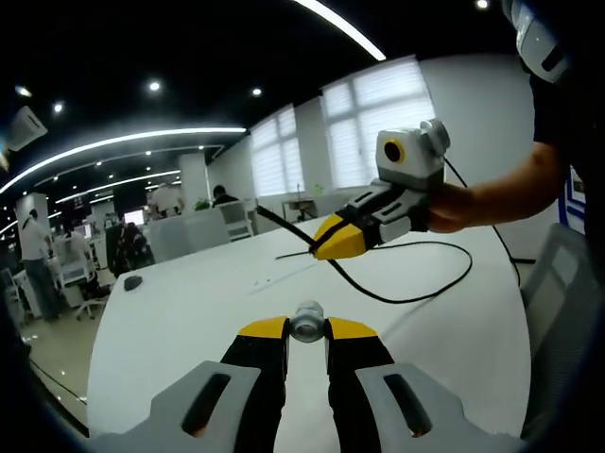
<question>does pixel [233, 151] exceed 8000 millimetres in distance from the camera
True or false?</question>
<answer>false</answer>
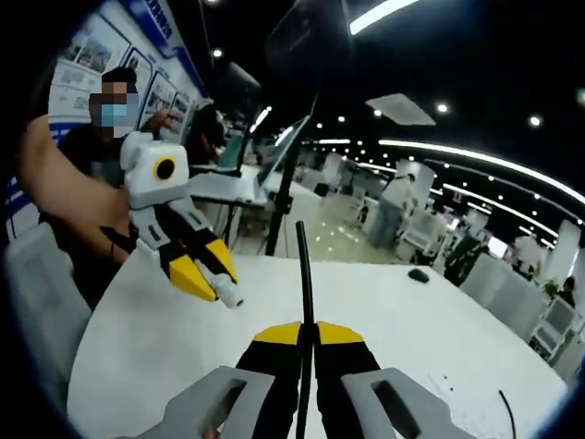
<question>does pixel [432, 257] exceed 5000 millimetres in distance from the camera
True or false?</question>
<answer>false</answer>
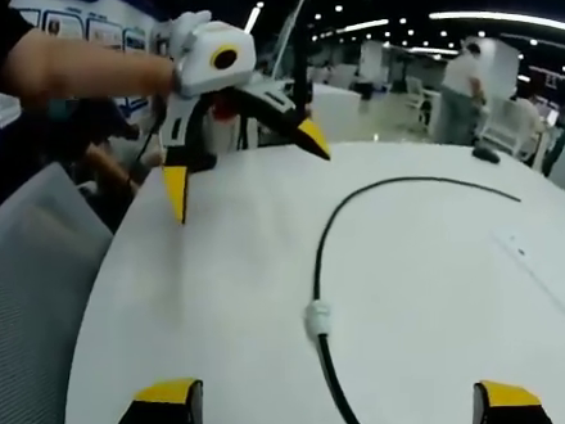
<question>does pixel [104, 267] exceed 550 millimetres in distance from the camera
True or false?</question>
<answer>false</answer>
